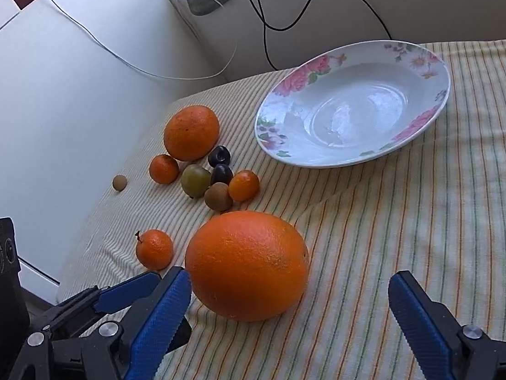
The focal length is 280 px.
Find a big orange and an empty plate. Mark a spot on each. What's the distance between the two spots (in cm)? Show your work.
Big orange: at (247, 265), depth ≈ 13.1 cm
Empty plate: at (354, 108), depth ≈ 24.2 cm
Offset in the image plane ≈ 13.8 cm
Depth offset = 24.2 - 13.1 = 11.1 cm
Straight-line distance = sqrt(offset in the image plane^2 + depth offset^2) = sqrt(13.8^2 + 11.1^2) = 17.7 cm
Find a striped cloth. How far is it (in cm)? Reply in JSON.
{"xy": [492, 228], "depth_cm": 12.9}
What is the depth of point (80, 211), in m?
0.401
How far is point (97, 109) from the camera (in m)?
0.415
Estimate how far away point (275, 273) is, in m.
0.132
